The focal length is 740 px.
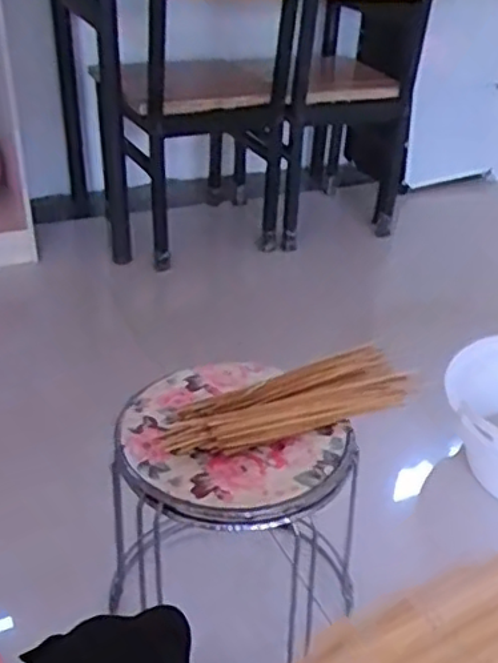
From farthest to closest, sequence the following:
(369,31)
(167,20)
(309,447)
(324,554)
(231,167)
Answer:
1. (231,167)
2. (369,31)
3. (167,20)
4. (324,554)
5. (309,447)

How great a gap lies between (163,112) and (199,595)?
4.420 feet

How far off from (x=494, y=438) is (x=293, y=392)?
0.487m

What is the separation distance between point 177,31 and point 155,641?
6.458 ft

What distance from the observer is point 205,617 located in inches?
53.85

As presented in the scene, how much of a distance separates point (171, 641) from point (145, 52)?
2197mm

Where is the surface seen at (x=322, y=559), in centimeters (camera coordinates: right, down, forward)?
(10.0, 31.2, 98.7)

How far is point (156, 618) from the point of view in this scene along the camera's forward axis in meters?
0.520

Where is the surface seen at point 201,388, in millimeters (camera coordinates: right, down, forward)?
(-65, 79, 1026)

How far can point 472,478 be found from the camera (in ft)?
4.274

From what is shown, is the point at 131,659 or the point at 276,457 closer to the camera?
the point at 131,659

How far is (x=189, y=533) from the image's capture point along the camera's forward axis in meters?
1.263

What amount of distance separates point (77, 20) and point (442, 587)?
2646mm

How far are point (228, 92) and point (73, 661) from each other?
1.912 m

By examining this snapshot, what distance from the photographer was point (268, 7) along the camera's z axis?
223.9 centimetres

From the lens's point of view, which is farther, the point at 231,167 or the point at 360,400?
the point at 231,167

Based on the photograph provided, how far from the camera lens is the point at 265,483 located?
832 millimetres

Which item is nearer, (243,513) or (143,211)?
(243,513)

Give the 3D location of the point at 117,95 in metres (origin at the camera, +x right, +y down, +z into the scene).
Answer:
(-0.462, -0.831, 2.764)

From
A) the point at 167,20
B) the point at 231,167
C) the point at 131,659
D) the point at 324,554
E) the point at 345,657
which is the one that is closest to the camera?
the point at 345,657

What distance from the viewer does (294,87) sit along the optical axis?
7.318 ft

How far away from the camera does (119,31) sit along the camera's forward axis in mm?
2317

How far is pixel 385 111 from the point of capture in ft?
8.149
